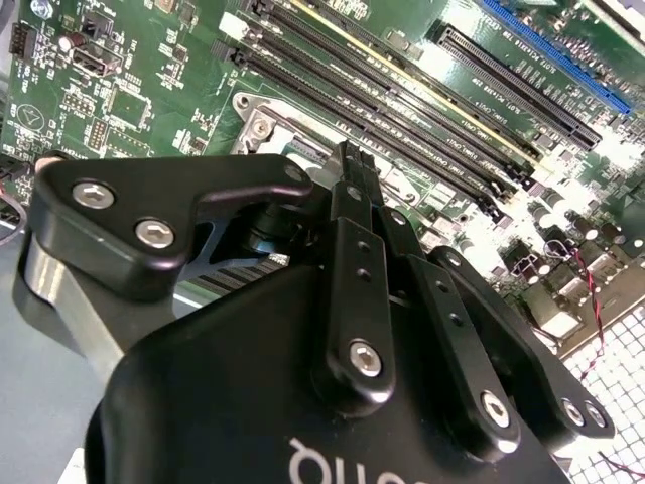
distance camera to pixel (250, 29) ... 15.8 cm
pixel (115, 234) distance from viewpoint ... 6.9 cm
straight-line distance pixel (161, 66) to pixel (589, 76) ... 18.2 cm
